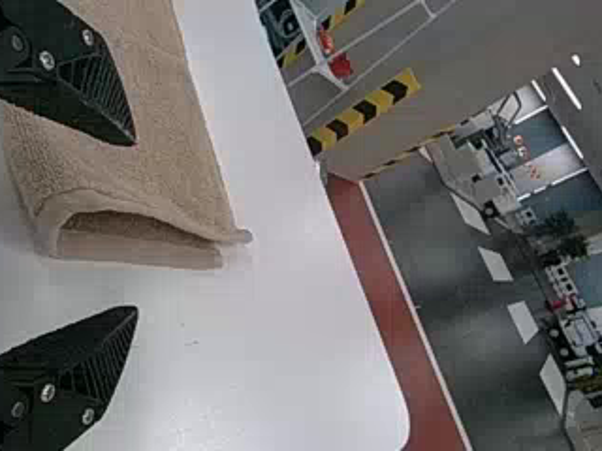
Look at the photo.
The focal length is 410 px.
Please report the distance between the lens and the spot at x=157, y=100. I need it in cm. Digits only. 33
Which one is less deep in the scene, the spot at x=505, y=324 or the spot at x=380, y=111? spot at x=380, y=111
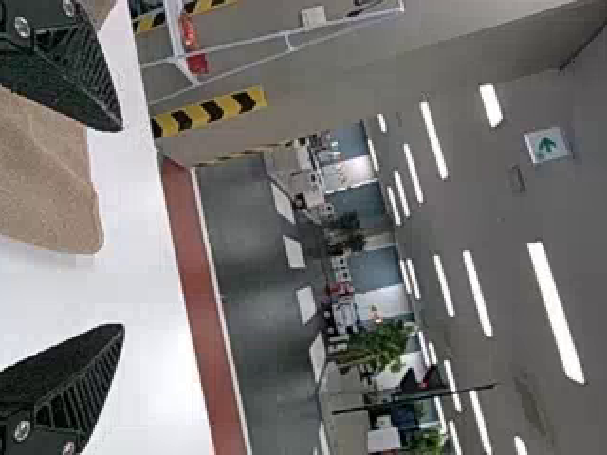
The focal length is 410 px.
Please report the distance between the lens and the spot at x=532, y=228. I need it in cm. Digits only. 386
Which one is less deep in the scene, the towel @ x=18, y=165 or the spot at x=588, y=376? towel @ x=18, y=165
